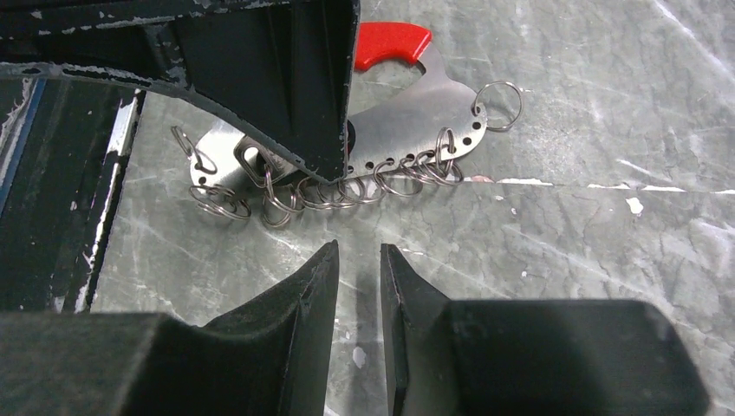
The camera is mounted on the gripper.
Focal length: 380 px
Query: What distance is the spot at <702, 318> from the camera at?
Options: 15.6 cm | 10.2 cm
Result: 15.6 cm
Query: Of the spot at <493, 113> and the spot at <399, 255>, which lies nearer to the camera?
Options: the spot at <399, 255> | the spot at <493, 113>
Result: the spot at <399, 255>
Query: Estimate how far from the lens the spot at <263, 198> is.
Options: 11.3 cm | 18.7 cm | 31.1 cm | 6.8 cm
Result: 18.7 cm
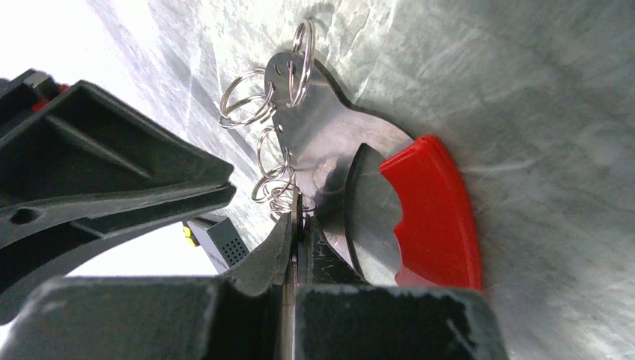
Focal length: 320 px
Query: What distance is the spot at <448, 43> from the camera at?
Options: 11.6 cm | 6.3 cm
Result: 6.3 cm
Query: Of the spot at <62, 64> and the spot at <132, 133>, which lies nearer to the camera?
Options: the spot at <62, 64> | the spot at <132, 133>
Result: the spot at <132, 133>
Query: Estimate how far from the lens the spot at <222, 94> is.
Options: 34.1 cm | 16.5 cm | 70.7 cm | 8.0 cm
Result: 16.5 cm
